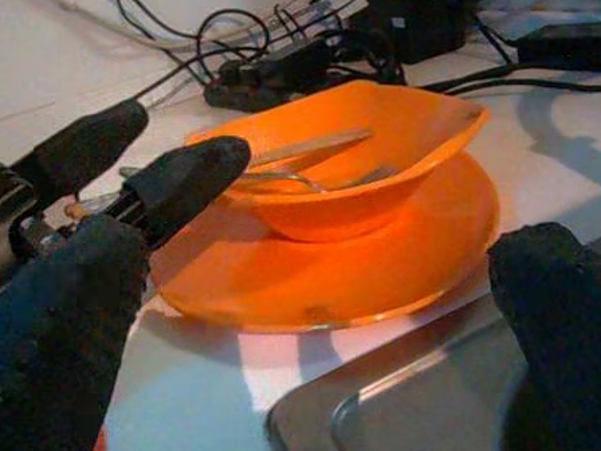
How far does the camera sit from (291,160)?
37.5cm

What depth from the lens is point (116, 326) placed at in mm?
87

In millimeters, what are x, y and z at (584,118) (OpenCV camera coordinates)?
(217, -82, 406)

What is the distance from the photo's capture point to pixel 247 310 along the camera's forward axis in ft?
0.93

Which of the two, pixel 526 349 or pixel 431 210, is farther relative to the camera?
pixel 431 210

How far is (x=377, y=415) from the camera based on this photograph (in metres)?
0.21

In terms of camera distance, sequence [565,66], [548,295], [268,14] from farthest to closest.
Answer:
[268,14]
[565,66]
[548,295]

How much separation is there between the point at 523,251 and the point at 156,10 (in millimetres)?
732

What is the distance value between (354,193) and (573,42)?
0.36m

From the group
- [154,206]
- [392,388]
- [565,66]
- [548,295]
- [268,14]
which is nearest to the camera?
[548,295]

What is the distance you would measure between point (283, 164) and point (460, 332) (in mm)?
178

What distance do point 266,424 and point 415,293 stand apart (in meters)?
0.09

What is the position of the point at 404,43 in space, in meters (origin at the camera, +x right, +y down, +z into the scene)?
(0.128, -0.224, 0.648)

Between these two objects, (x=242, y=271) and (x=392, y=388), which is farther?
(x=242, y=271)

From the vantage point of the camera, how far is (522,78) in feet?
1.60

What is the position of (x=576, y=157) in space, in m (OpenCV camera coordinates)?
(0.185, -0.046, 0.358)

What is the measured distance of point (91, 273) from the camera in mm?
79

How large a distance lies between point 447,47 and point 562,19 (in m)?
0.14

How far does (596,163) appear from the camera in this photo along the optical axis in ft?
1.14

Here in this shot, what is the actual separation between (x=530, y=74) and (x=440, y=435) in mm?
420

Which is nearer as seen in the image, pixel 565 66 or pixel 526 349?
pixel 526 349

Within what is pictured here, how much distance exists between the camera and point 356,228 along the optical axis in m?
0.31

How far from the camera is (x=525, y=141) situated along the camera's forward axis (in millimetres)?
397
